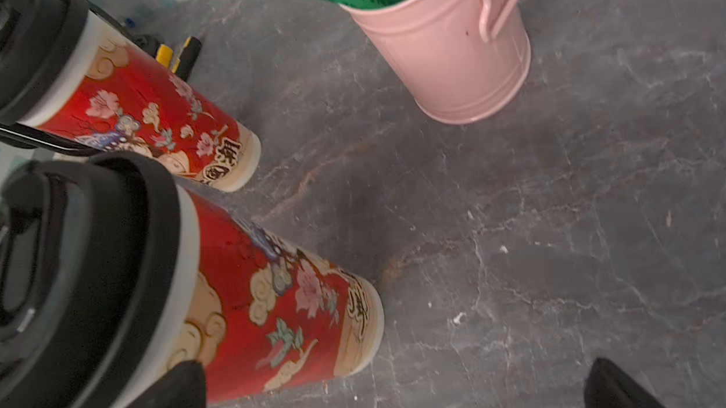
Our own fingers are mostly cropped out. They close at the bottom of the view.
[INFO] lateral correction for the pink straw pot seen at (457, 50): right
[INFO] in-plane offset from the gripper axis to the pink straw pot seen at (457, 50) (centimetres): right 3.2; up 4.6
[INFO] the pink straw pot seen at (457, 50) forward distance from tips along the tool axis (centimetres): 16.0
